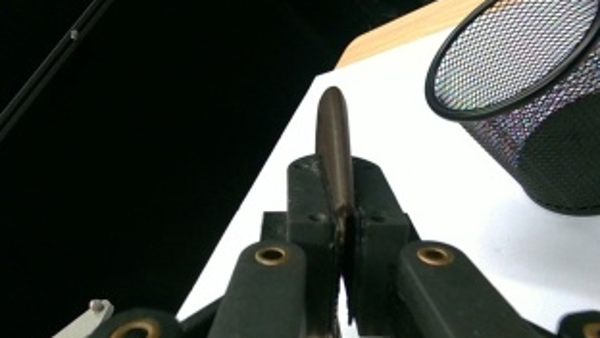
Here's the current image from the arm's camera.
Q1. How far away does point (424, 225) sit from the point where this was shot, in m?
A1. 0.310 m.

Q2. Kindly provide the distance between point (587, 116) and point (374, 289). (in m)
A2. 0.152 m.

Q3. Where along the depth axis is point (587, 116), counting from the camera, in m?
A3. 0.179 m.

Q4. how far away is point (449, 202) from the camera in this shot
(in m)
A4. 0.304 m.

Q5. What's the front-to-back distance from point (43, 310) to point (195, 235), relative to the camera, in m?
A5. 0.205 m.

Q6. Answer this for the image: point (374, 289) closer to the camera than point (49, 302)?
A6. Yep.

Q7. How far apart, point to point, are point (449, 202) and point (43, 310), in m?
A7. 1.179 m.

